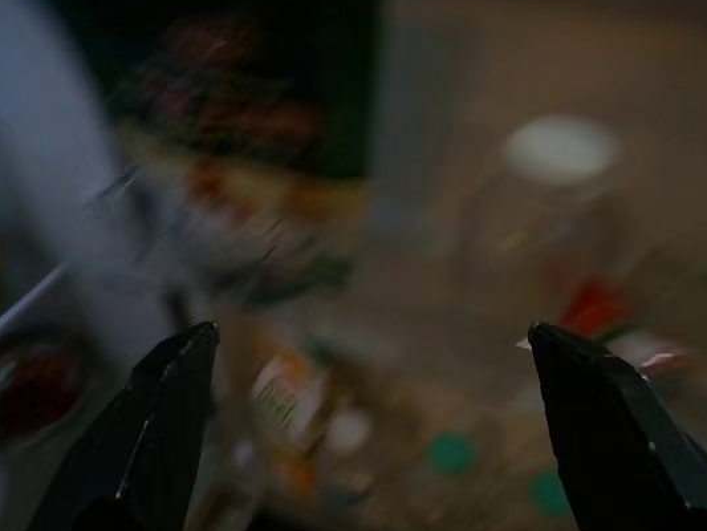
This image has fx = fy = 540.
How far does the camera sit from pixel (621,380)?
Answer: Approximately 80 mm.
Based on this photo, what's the distance between pixel (634,416) and pixel (105,428)?
Answer: Approximately 72 mm.
What's the distance from my viewpoint to pixel (634,416)?
Answer: Approximately 74 mm.
